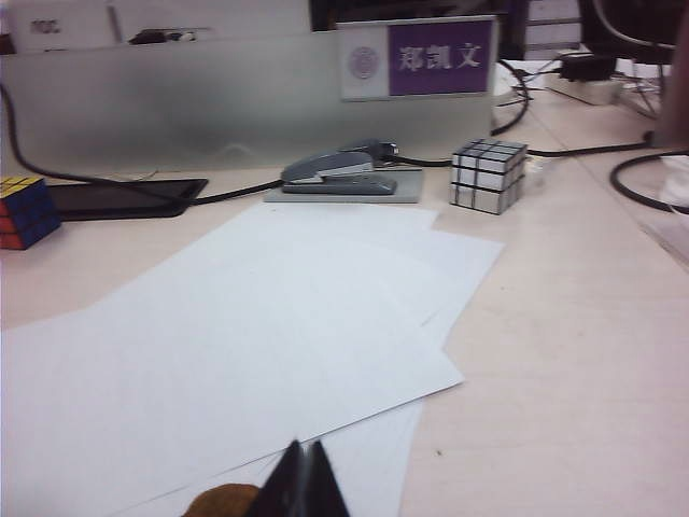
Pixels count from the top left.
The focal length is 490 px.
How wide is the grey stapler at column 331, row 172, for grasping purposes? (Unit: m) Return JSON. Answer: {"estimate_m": 0.048}
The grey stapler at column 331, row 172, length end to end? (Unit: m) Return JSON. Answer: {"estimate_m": 0.109}
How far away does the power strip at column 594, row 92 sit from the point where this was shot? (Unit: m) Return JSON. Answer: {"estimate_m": 0.817}
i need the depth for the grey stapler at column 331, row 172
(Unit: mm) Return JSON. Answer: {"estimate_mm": 565}
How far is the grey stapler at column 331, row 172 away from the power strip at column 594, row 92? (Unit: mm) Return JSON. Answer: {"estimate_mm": 527}
